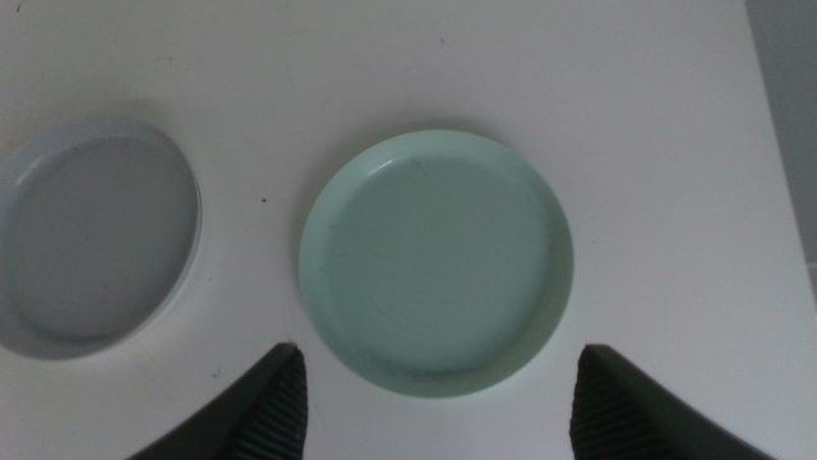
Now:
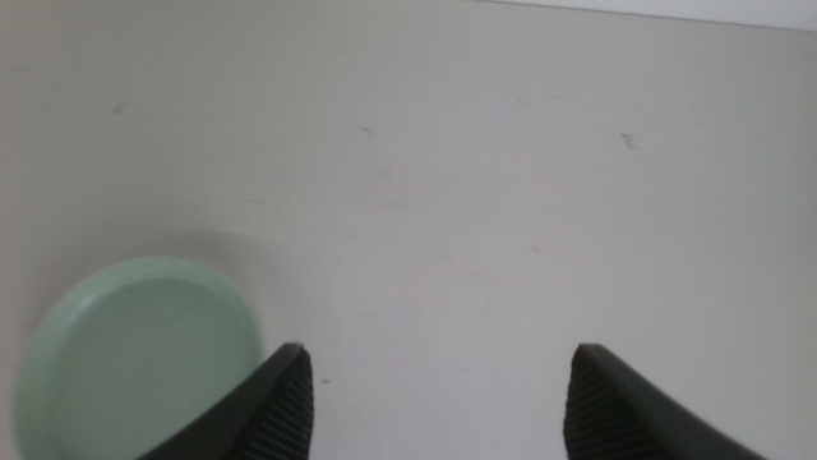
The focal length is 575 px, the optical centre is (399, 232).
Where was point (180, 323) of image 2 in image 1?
[101, 179]
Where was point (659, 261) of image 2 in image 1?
[552, 27]
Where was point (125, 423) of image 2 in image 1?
[60, 275]
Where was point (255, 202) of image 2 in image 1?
[159, 61]
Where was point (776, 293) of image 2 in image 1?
[664, 29]
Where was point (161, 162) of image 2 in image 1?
[61, 46]
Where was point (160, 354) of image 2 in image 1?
[85, 209]
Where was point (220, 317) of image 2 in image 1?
[140, 166]
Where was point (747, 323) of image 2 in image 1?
[641, 61]
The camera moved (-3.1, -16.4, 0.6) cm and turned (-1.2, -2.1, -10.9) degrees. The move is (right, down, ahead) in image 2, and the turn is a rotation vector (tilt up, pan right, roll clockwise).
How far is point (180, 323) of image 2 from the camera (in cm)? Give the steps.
In image 1: (101, 179)
Lens distortion: small
Corrected for the turn = (101, 179) rotated by (1.2, 2.1, 10.9) degrees = (142, 115)
Disparity in y = 115 - 323 = -208 px
Pixels from centre = 115 - 232 = -117 px
Depth = (focal length · move down - pixels from centre · move ahead) / disparity = (575 · (-16.4) - (-117) · 0.6) / (-208) = (-9430 - (-70.2)) / (-208) = -9359.8 / (-208) = 45.0 cm
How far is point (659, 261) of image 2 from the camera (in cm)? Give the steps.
In image 1: (552, 27)
Lens distortion: small
Corrected for the turn = (552, 27) rotated by (1.2, 2.1, 10.9) degrees = (614, 46)
Disparity in y = 46 - 261 = -215 px
Pixels from centre = 46 - 232 = -186 px
Depth = (focal length · move down - pixels from centre · move ahead) / disparity = (575 · (-16.4) - (-186) · 0.6) / (-215) = (-9430 - (-111.6)) / (-215) = -9318.4 / (-215) = 43.3 cm
